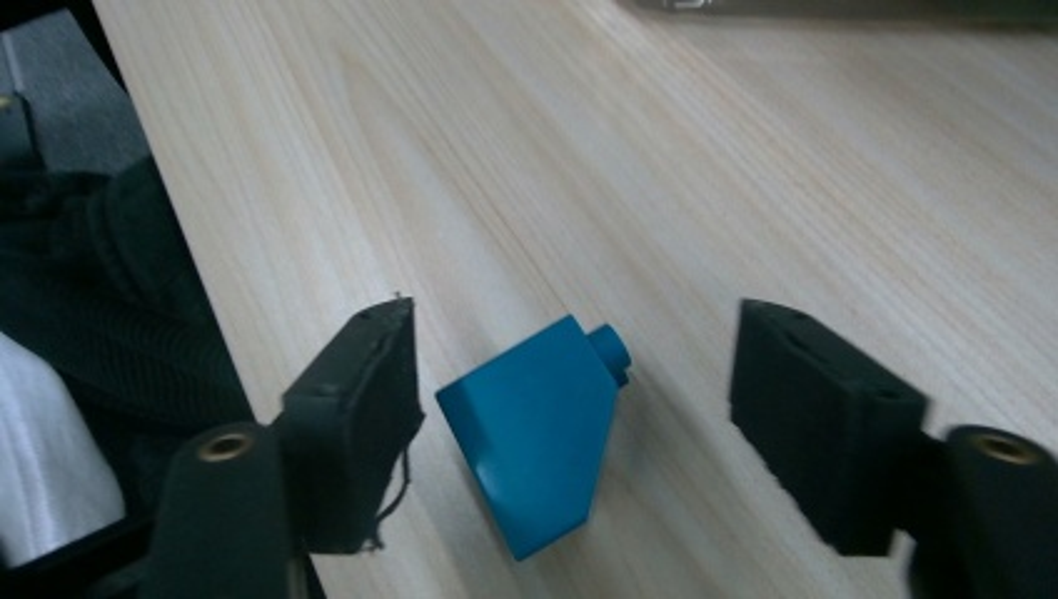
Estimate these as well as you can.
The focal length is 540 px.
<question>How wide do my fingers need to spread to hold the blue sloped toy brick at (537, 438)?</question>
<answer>1.1 in</answer>
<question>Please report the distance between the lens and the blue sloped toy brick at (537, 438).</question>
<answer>3.6 in</answer>
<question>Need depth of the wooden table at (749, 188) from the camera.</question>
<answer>5.4 in</answer>
